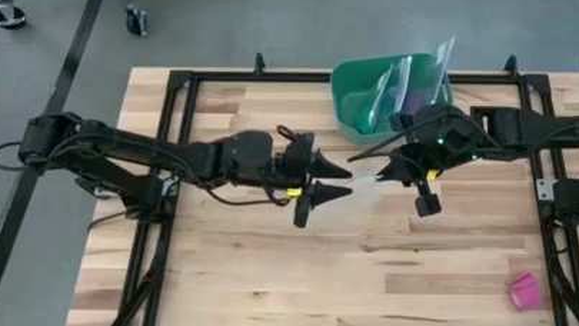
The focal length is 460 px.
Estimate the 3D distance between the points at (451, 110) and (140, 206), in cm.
63.8
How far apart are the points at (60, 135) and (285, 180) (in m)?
0.36
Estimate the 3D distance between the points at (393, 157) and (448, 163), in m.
0.09
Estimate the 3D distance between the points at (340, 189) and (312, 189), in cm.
5.6
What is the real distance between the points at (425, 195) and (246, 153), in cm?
29.6
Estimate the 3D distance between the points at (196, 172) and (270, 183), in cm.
12.4
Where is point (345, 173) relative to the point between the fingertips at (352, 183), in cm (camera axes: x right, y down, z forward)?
-1.3, -1.8, 0.4
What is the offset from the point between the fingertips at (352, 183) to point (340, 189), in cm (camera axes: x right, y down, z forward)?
-2.0, 0.8, -2.5
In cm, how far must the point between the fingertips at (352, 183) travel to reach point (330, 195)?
4.9
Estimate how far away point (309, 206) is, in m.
0.74
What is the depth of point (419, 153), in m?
0.73
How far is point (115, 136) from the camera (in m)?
0.70
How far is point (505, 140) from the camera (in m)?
0.66
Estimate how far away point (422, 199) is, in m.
0.75
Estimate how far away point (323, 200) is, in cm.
81.4
